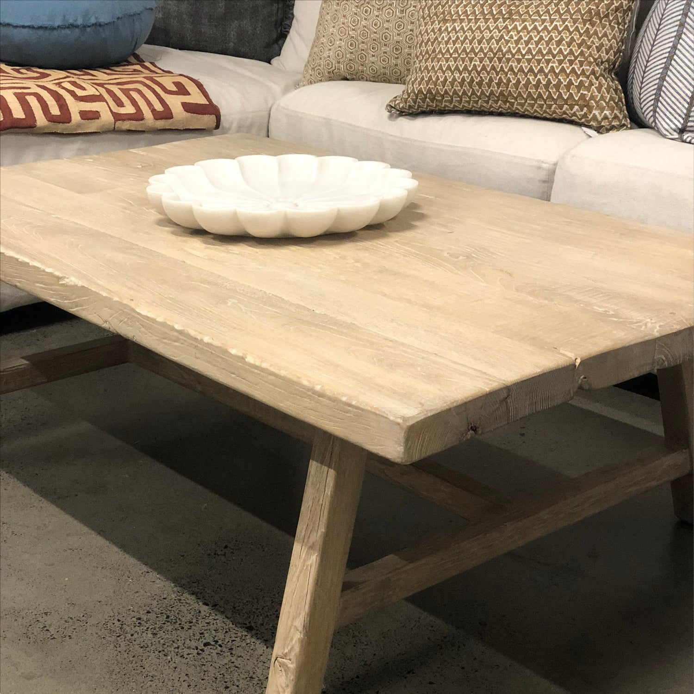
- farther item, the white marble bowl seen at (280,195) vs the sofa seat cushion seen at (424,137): The sofa seat cushion.
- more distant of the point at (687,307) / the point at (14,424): The point at (14,424).
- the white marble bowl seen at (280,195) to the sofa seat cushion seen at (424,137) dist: 0.99 m.
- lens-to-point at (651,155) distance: 2.87 m.
